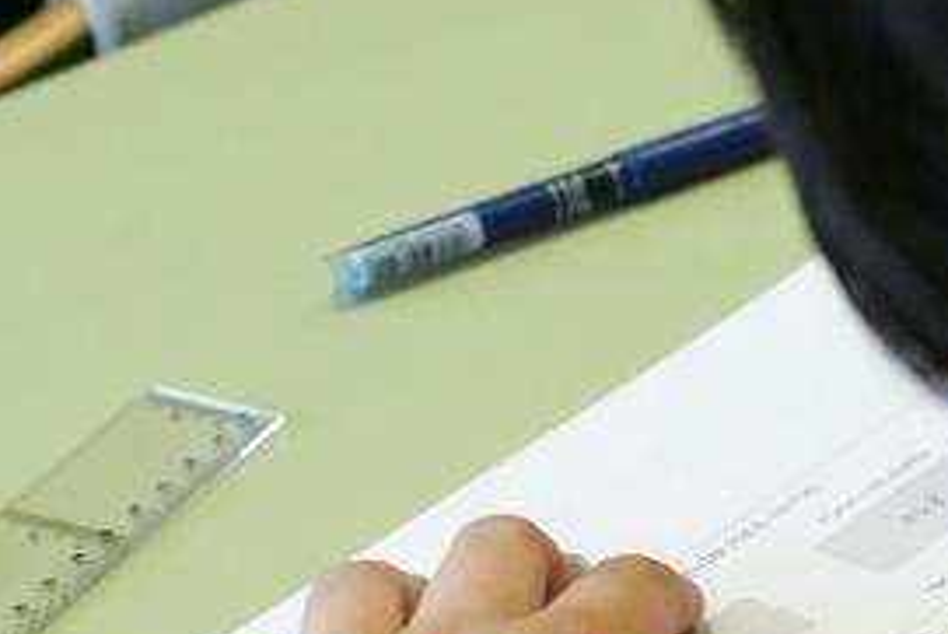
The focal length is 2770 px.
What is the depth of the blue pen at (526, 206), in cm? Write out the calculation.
Edges: (334, 282), (769, 128)
Actual size across the view ~ 16.8 cm
Size in pixels = sqrt((769 - 334)**2 + (282 - 128)**2) = 461 px
Distance = focal length * actual size / size in pixels = 2770 * 16.8 / 461 = 100.9 cm
